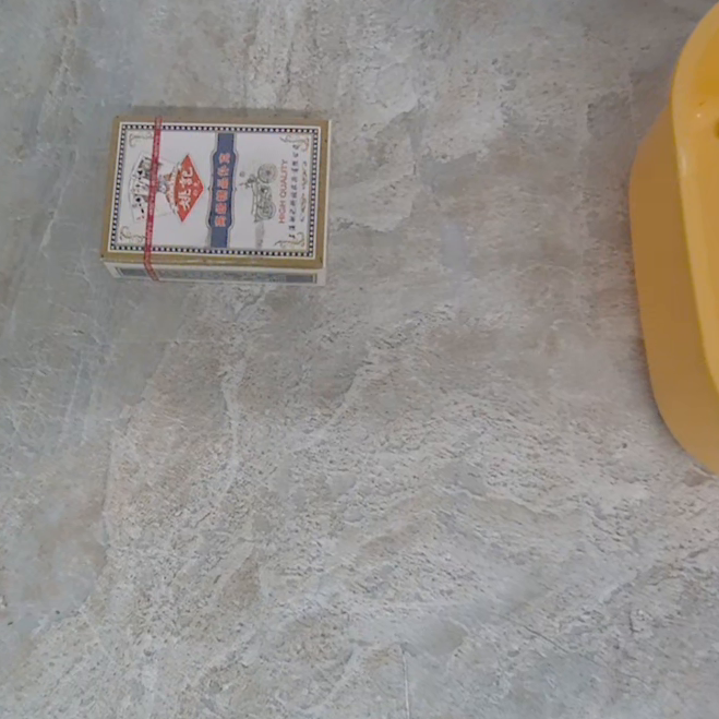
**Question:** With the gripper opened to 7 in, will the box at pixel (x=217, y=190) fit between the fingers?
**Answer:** Yes

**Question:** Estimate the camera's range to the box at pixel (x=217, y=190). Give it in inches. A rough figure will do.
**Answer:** Around 11 in

